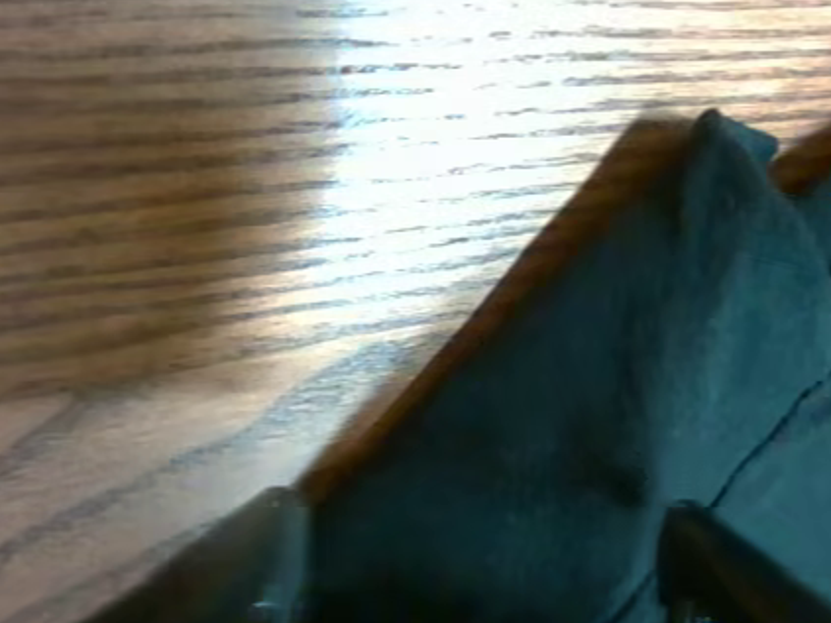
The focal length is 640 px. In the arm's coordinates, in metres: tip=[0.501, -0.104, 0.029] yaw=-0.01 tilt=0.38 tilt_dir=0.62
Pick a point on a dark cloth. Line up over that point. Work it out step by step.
Dark cloth: at (818, 362)
Where the gripper would land: (434, 437)
Error right in the image ≈ 0.088 m
Error up in the image ≈ 0.008 m
Image right, in the arm's axes = (cos(yaw), sin(yaw)) = (cos(-0.01), sin(-0.01)) = (1.000, -0.010)
Image up, in the arm's axes = (-sin(yaw), cos(yaw)) = (0.010, 1.000)
Move = error right × image right + error up × image up = 0.088 × (1.000, -0.010) + 0.008 × (0.010, 1.000) = (0.088, 0.007) m
Goal = tip + move = (0.501, -0.104) + (0.088, 0.007) = (0.589, -0.097) m
Length of the move = √(0.088² + 0.007²) = 0.088 m
Lined up before the move (within 0.02 m)? 0.088 ≥ 0.02, so no
